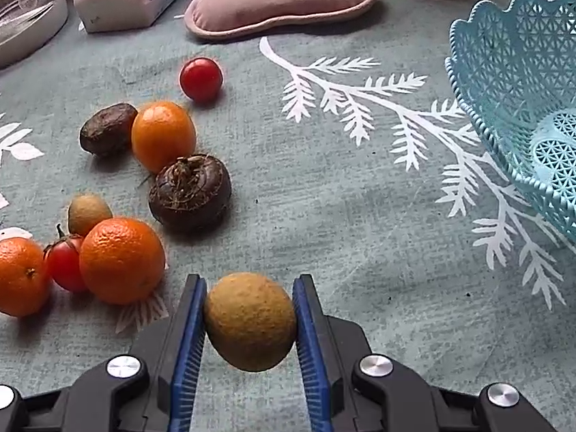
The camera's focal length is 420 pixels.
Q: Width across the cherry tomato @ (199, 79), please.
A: About 2.9cm
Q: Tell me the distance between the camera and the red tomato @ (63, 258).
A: About 18.4cm
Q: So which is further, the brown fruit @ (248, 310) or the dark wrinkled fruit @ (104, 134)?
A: The dark wrinkled fruit
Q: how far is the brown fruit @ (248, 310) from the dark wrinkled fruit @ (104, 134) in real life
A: About 18.2cm
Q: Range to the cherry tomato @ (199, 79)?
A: About 27.4cm
